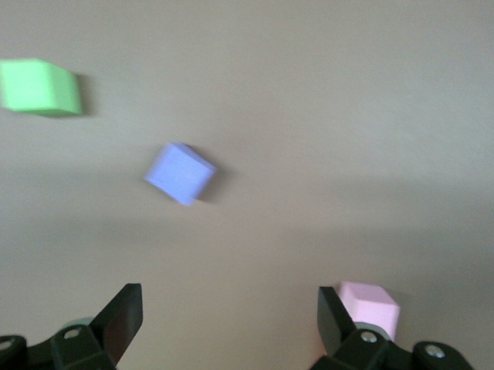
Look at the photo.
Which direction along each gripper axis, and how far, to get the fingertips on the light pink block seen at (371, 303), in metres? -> 0.176 right, 0.115 down and 0.230 forward
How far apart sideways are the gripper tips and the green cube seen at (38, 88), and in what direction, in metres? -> 0.258 left
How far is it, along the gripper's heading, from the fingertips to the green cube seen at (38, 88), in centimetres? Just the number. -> 22.7
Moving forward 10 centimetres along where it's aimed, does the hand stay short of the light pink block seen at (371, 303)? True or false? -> true
